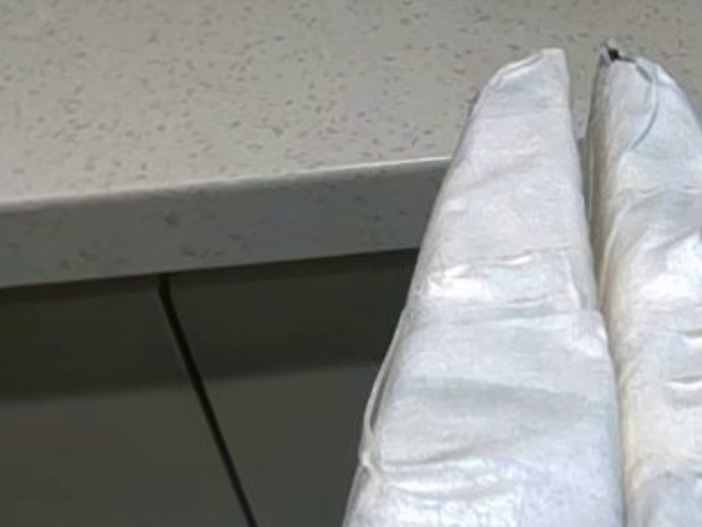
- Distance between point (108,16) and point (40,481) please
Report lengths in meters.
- approx. 0.189 meters
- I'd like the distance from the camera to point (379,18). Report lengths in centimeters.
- approx. 38.9 centimeters
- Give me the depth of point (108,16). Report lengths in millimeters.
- approx. 413 millimeters
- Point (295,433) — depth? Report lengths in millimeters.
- approx. 461 millimeters
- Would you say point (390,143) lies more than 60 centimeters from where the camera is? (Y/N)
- N
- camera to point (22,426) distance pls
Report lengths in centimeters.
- approx. 45.1 centimeters
